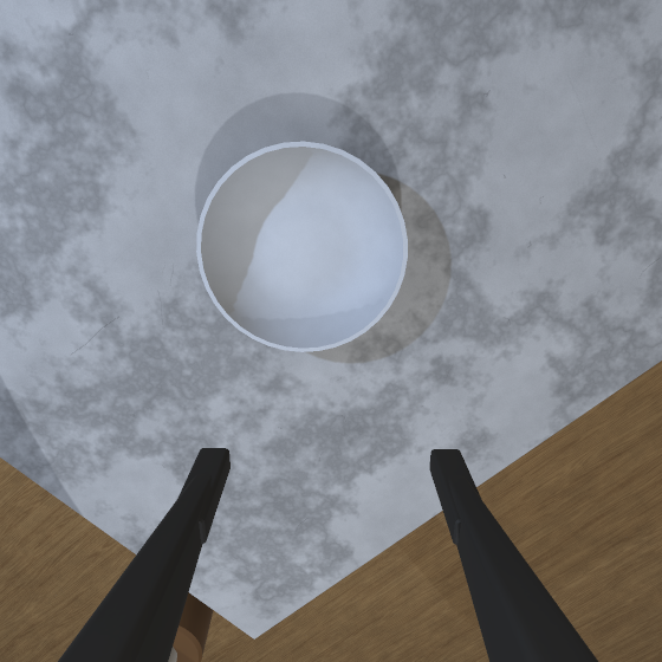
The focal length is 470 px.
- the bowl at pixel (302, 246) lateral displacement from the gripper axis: 2.1 centimeters left
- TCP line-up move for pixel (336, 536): 0.5 centimeters right, 24.6 centimeters down
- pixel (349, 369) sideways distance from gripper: 1.5 centimeters right
